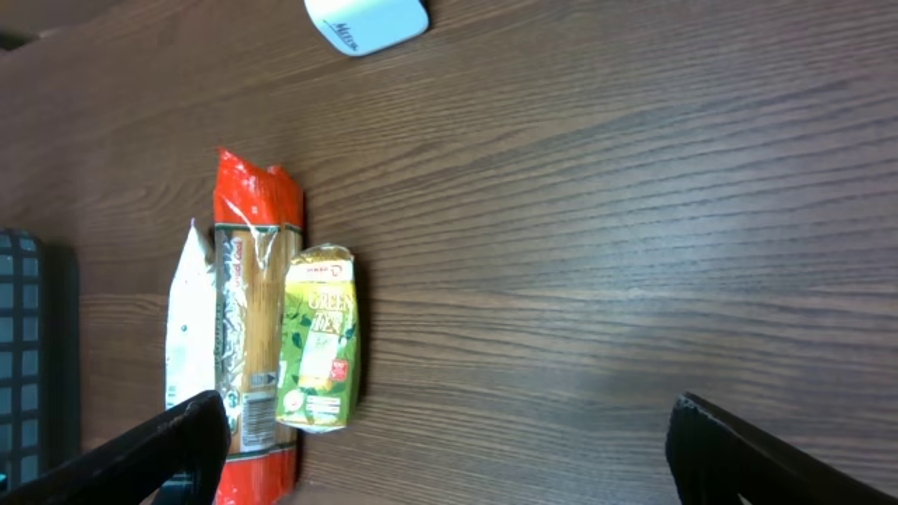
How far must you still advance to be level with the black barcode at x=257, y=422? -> About 19.2 centimetres.
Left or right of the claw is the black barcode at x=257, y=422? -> Left.
